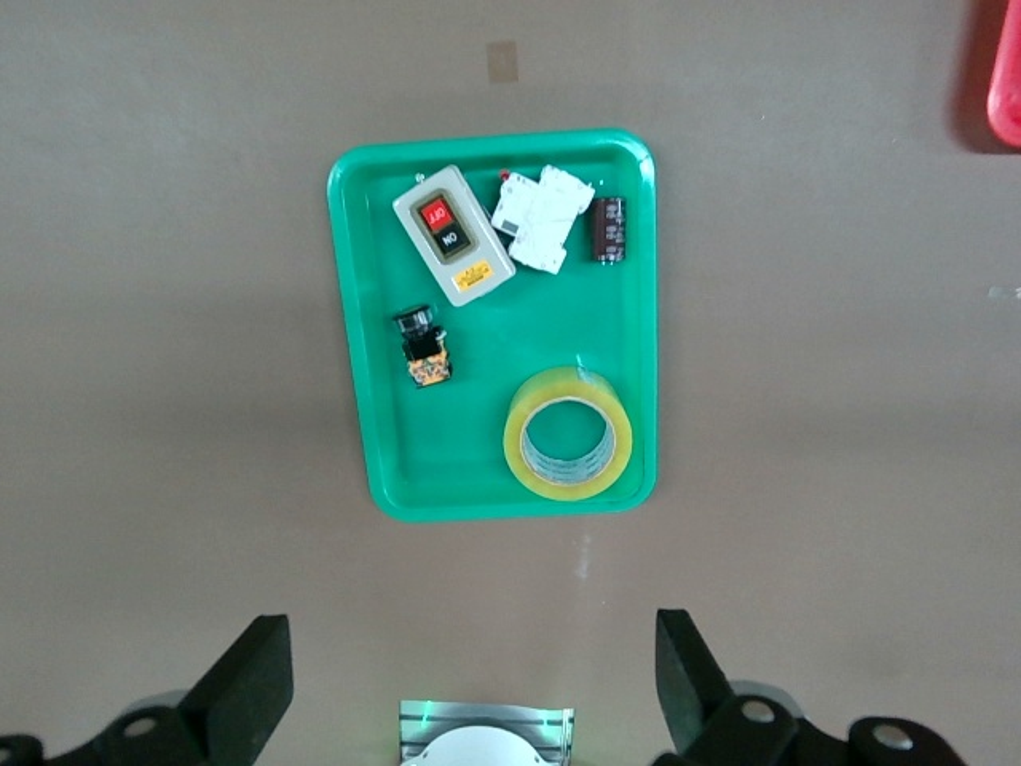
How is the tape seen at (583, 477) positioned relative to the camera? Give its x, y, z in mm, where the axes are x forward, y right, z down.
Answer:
548, 60, 78
